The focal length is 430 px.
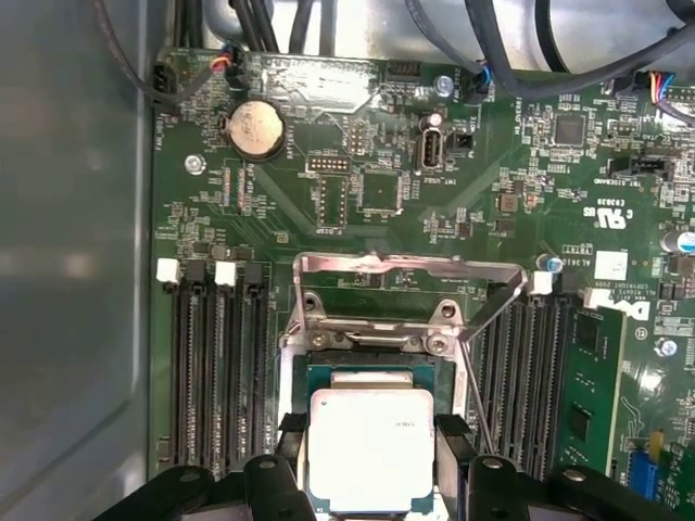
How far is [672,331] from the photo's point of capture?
0.586ft

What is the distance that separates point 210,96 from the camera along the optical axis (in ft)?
0.54

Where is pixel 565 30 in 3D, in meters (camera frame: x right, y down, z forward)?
(0.093, -0.100, 0.180)

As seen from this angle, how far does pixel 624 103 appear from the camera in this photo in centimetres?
17.1

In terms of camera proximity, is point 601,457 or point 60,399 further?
point 601,457

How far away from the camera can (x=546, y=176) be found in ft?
0.56

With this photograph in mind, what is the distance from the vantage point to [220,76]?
0.17 m

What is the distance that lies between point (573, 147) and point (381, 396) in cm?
12.5

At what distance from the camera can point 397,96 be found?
0.17m

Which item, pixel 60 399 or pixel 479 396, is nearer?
pixel 60 399

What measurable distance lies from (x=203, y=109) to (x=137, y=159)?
0.103 feet

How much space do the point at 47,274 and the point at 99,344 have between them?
3.7cm

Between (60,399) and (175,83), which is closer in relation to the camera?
(60,399)

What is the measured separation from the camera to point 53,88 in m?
0.11

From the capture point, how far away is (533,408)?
0.18 m

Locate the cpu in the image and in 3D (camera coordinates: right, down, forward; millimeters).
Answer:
(370,445), at (8, 59, 140)

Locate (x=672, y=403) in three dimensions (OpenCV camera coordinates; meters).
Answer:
(0.139, 0.059, 0.181)

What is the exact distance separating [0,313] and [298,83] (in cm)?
12.3
